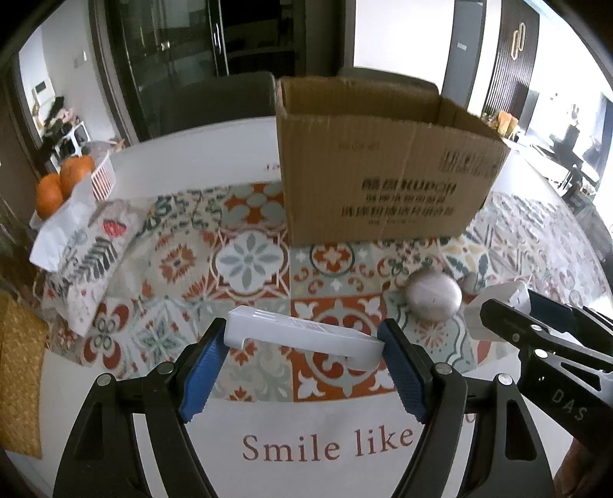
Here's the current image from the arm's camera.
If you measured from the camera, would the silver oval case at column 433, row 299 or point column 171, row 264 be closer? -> The silver oval case at column 433, row 299
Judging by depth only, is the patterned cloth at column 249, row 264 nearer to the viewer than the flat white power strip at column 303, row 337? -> No
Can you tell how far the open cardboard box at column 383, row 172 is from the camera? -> 18.2 centimetres
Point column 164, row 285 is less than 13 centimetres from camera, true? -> No
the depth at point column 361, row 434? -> 15.4 centimetres
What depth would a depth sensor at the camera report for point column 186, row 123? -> 53.3 centimetres
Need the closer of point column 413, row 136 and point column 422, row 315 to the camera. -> Point column 413, row 136
